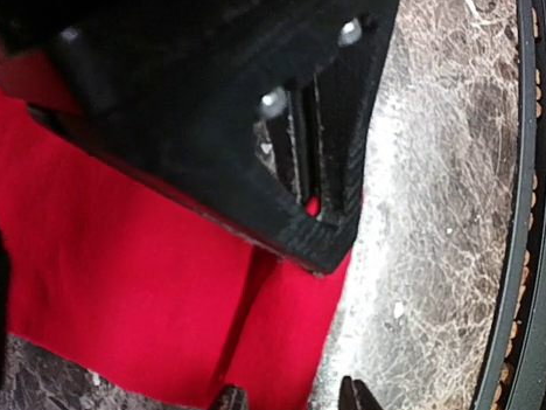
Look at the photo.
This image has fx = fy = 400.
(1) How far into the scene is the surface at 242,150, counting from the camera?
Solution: Somewhere near 52 millimetres.
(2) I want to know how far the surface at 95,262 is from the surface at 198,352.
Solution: It comes to 43 millimetres.
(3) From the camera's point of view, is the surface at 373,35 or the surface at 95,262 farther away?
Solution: I think the surface at 95,262.
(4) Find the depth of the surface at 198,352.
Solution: Roughly 119 millimetres.
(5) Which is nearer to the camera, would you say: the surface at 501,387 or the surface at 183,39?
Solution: The surface at 183,39 is nearer.
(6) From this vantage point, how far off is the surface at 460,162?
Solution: 139 millimetres, roughly.
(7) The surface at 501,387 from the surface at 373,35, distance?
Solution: I'd say 142 millimetres.
